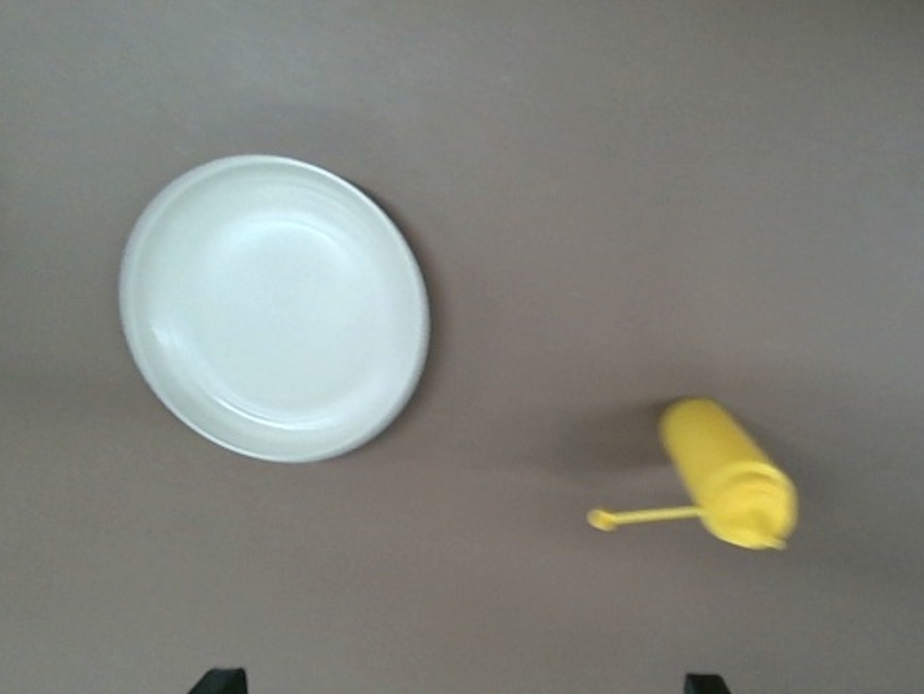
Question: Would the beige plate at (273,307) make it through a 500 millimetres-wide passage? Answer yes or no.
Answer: yes

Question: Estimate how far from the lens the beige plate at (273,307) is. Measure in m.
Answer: About 0.502 metres.

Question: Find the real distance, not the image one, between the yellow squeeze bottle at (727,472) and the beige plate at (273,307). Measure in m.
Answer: roughly 0.316 metres

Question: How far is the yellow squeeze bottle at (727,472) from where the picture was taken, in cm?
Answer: It's 39.1 centimetres away.

